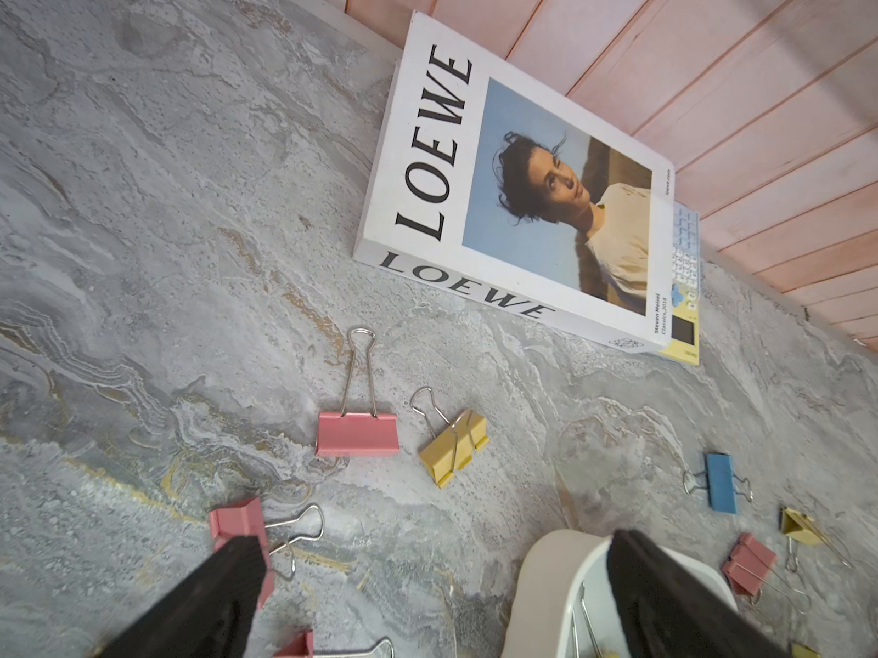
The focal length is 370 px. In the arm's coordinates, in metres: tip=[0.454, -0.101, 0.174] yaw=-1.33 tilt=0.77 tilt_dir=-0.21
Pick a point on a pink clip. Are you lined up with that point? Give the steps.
Pink clip: at (351, 435)
Going straight down, the gripper lands at: (340, 470)
Offset right in the image ≈ 0.003 m
Offset up in the image ≈ 0.022 m
Image right, in the arm's axes = (cos(yaw), sin(yaw)) = (cos(-1.33), sin(-1.33)) = (0.238, -0.971)
Image up, in the arm's axes = (-sin(yaw), cos(yaw)) = (0.971, 0.238)
Move = offset right × image right + offset up × image up = 0.003 × (0.238, -0.971) + 0.022 × (0.971, 0.238) = (0.022, 0.002) m
New position = tip + move = (0.454, -0.101) + (0.022, 0.002) = (0.476, -0.099) m
Length of the move = √(0.022² + 0.002²) = 0.022 m
Lined up (within 0.02 m)? 0.022 ≥ 0.02, so no
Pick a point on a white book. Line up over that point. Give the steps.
White book: at (519, 202)
Going straight down, the gripper lands at: (340, 470)
Offset right in the image ≈ 0.113 m
Offset up in the image ≈ 0.177 m
Image right, in the arm's axes = (cos(yaw), sin(yaw)) = (cos(-1.33), sin(-1.33)) = (0.238, -0.971)
Image up, in the arm's axes = (-sin(yaw), cos(yaw)) = (0.971, 0.238)
Move = offset right × image right + offset up × image up = 0.113 × (0.238, -0.971) + 0.177 × (0.971, 0.238) = (0.199, -0.068) m
New position = tip + move = (0.454, -0.101) + (0.199, -0.068) = (0.653, -0.169) m
Length of the move = √(0.199² + (-0.068)²) = 0.210 m
Already lined up (within 0.02 m)? 0.210 ≥ 0.02, so no
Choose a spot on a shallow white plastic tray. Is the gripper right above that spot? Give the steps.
Shallow white plastic tray: at (563, 563)
Going straight down, the gripper lands at: (340, 470)
Offset right in the image ≈ 0.129 m
Offset up in the image ≈ -0.051 m
Image right, in the arm's axes = (cos(yaw), sin(yaw)) = (cos(-1.33), sin(-1.33)) = (0.238, -0.971)
Image up, in the arm's axes = (-sin(yaw), cos(yaw)) = (0.971, 0.238)
Move = offset right × image right + offset up × image up = 0.129 × (0.238, -0.971) + (-0.051) × (0.971, 0.238) = (-0.019, -0.137) m
New position = tip + move = (0.454, -0.101) + (-0.019, -0.137) = (0.435, -0.238) m
Length of the move = √((-0.019)² + (-0.137)²) = 0.138 m
Lined up (within 0.02 m)? 0.138 ≥ 0.02, so no
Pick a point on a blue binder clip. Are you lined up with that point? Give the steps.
Blue binder clip: at (720, 474)
Going straight down, the gripper lands at: (340, 470)
Offset right in the image ≈ 0.354 m
Offset up in the image ≈ -0.018 m
Image right, in the arm's axes = (cos(yaw), sin(yaw)) = (cos(-1.33), sin(-1.33)) = (0.238, -0.971)
Image up, in the arm's axes = (-sin(yaw), cos(yaw)) = (0.971, 0.238)
Move = offset right × image right + offset up × image up = 0.354 × (0.238, -0.971) + (-0.018) × (0.971, 0.238) = (0.067, -0.348) m
New position = tip + move = (0.454, -0.101) + (0.067, -0.348) = (0.521, -0.449) m
Length of the move = √(0.067² + (-0.348)²) = 0.354 m
Lined up (within 0.02 m)? 0.354 ≥ 0.02, so no
